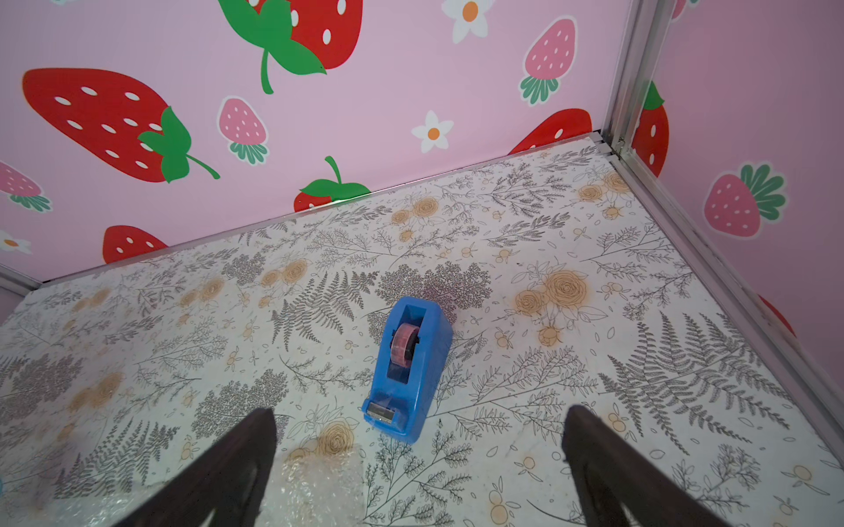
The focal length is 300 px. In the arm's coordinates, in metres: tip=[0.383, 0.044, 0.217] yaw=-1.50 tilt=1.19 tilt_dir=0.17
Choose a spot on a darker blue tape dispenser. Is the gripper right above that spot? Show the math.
Darker blue tape dispenser: pixel (417, 332)
Going straight down, the gripper lands at: (481, 492)
Offset right in the picture ~ -0.039 m
Offset up in the picture ~ 0.111 m
Picture right, in the arm's axes = (cos(yaw), sin(yaw)) = (cos(-1.50), sin(-1.50)) = (0.071, -0.997)
Picture up, in the arm's axes = (-sin(yaw), cos(yaw)) = (0.997, 0.071)
Move = offset right * picture right + offset up * picture up = -0.039 * (0.071, -0.997) + 0.111 * (0.997, 0.071) = (0.108, 0.047) m
Target = tip + move = (0.383, 0.044) + (0.108, 0.047) = (0.491, 0.091) m
Length of the move = sqrt(0.108**2 + 0.047**2) = 0.118 m
Lined up (within 0.02 m)? 0.118 >= 0.02, so no
